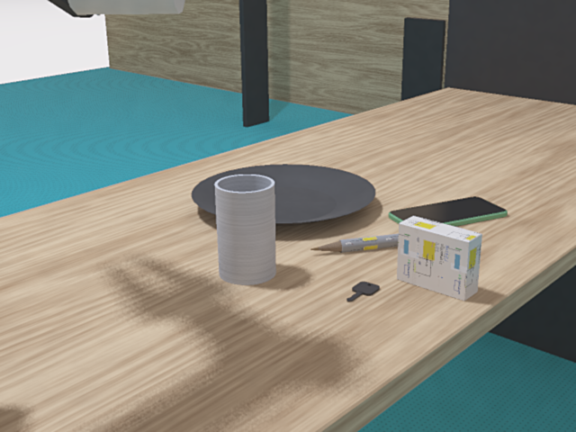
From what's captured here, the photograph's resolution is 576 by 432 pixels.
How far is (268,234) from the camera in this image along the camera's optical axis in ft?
2.782

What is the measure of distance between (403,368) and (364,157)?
2.216ft

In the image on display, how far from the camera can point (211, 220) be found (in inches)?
41.29

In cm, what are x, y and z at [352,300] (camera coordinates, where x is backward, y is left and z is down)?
(-81.3, -6.8, 8.9)

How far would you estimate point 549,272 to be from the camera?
903 millimetres

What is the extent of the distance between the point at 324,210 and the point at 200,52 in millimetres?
4250

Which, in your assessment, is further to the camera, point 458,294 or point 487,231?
point 487,231

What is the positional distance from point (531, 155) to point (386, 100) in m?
2.894

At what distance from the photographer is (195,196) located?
1.072 m

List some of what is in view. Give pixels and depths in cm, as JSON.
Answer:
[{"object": "key", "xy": [363, 290], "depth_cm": 83.4}, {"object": "box", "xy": [439, 257], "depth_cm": 81.8}]

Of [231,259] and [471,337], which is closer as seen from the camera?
[471,337]

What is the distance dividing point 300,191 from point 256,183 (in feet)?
0.901

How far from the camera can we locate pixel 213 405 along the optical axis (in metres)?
0.640

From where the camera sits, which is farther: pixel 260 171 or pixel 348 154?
pixel 348 154

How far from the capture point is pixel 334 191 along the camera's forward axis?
1135 millimetres

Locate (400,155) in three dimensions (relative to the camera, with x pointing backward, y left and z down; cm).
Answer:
(-133.6, -19.6, -10.5)

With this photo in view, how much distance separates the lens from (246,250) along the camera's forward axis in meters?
0.841

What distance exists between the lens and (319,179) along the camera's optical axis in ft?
3.843
